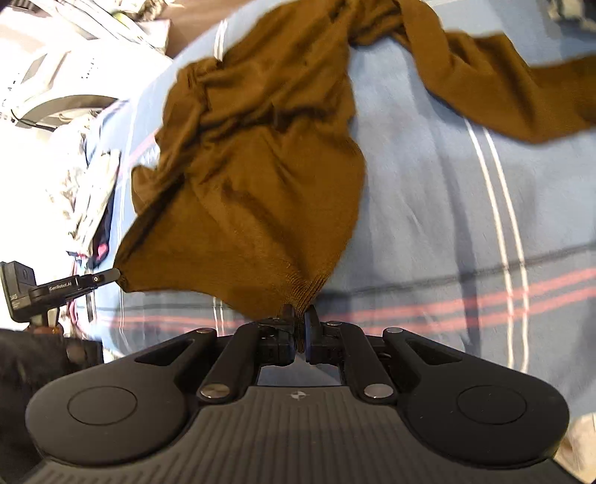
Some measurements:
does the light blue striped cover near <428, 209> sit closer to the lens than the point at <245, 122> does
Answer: yep
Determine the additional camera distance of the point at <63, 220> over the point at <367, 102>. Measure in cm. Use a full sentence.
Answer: Along the optical axis, the point at <63, 220> is offset behind the point at <367, 102> by 40 cm.
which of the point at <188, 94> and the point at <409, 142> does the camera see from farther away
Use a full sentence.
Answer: Measured from the camera, the farther of the point at <188, 94> and the point at <409, 142> is the point at <188, 94>.
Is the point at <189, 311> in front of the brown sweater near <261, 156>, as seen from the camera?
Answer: nope
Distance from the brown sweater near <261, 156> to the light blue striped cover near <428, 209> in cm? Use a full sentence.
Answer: The estimated distance from the brown sweater near <261, 156> to the light blue striped cover near <428, 209> is 17 cm.
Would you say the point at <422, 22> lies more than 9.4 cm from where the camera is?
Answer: yep
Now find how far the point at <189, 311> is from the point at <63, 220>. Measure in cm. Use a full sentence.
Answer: In the real scene, the point at <63, 220> and the point at <189, 311> are separated by 67 cm, point to point.
